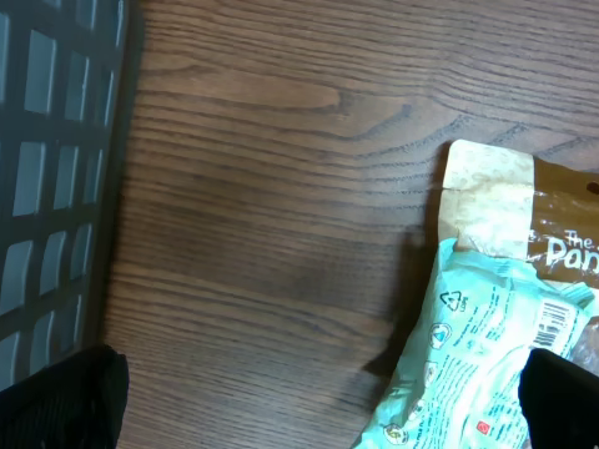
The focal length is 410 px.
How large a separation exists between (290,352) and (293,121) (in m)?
0.136

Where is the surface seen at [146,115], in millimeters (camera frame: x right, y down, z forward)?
(-89, -63, 238)

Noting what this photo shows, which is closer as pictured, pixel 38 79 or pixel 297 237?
pixel 38 79

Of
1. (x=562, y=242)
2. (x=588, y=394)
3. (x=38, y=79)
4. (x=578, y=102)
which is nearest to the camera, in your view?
(x=588, y=394)

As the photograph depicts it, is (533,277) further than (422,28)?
No

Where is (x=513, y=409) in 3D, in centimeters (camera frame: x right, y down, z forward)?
(10.3, 8.9, 19.0)

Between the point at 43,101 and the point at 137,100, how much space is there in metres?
0.098

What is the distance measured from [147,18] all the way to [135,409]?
0.238m

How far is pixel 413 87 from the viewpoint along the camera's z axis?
0.220 m

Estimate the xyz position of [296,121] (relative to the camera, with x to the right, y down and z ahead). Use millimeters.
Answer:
(-2, -58, 229)

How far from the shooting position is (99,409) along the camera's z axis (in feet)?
0.301

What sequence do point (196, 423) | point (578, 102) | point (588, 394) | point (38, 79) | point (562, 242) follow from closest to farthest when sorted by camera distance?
point (588, 394) → point (38, 79) → point (562, 242) → point (578, 102) → point (196, 423)

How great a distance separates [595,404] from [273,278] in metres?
0.186

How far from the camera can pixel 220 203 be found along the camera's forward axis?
239 millimetres

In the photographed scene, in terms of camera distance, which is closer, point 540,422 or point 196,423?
point 540,422

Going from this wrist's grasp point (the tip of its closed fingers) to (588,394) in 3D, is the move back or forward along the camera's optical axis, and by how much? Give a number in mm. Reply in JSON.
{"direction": "back", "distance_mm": 26}

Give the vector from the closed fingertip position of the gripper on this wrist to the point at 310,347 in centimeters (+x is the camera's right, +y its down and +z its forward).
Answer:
(0.4, 4.0, 14.8)

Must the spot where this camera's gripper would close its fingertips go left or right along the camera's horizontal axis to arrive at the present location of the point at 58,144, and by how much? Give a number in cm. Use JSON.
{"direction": "left", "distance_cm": 9.6}

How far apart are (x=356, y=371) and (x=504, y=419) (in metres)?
0.083

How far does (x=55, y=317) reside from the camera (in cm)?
18.6

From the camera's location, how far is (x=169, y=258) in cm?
24.7

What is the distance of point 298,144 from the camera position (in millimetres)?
230

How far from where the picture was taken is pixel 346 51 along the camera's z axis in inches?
8.73

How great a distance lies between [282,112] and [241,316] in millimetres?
122

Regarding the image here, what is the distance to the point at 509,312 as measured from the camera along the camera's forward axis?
177mm

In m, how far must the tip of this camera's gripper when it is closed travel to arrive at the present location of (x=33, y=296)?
0.128

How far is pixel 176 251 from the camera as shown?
24.5 cm
